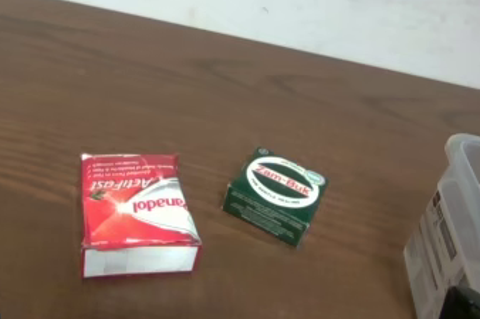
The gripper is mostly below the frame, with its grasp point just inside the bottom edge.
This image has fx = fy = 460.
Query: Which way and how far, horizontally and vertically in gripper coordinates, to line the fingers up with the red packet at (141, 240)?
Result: It's 3.9 centimetres left and 9.2 centimetres down.
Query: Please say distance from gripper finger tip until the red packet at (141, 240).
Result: My estimate: 17.7 centimetres.
